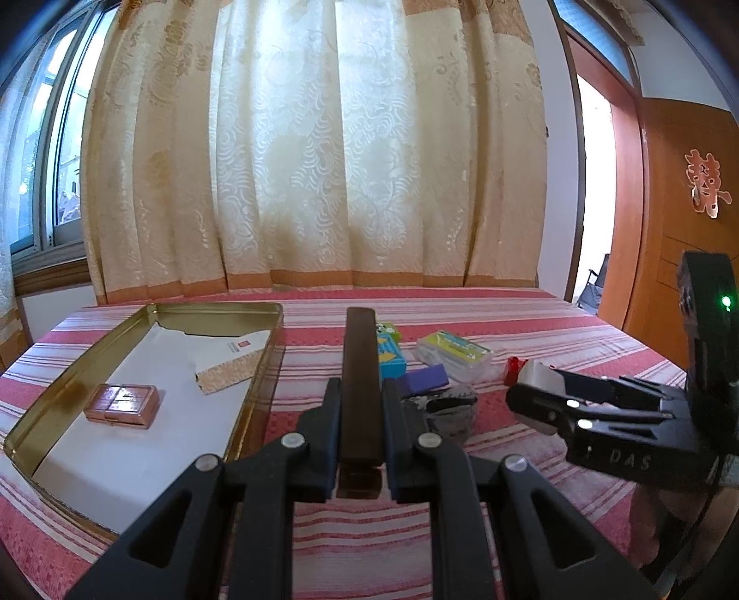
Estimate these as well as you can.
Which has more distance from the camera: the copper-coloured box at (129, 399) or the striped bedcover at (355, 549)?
copper-coloured box
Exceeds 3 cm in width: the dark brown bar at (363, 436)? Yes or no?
No
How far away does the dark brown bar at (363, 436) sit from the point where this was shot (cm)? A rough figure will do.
9
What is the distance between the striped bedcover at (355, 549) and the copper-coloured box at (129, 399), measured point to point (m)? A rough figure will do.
0.21
